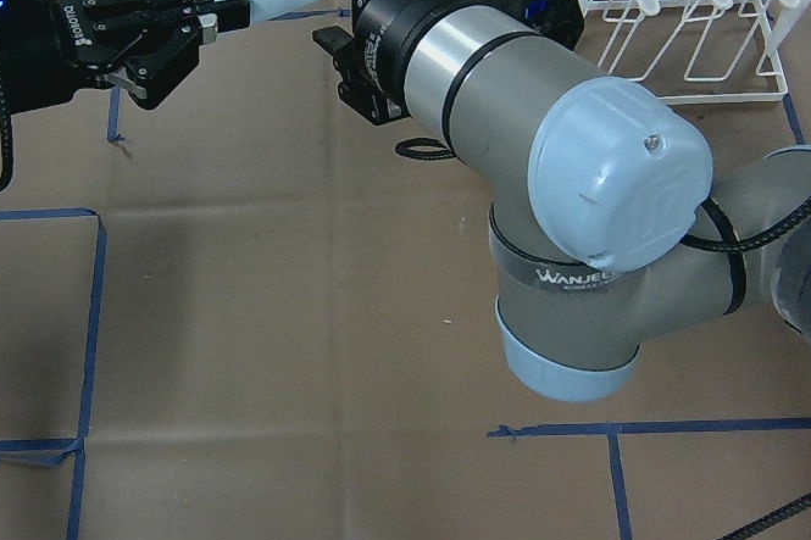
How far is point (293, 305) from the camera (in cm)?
84.0
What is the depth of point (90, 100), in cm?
95.2
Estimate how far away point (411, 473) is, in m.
0.77
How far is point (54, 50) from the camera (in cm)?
51.2
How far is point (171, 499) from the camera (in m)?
0.77
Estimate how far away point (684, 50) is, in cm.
90.8
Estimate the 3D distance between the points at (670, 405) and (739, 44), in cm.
39.0
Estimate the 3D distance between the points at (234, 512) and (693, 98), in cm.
63.1
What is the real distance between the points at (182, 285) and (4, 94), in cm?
37.3
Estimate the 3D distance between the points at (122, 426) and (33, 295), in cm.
16.9
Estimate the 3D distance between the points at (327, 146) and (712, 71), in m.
0.42
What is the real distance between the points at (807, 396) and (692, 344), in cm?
10.7
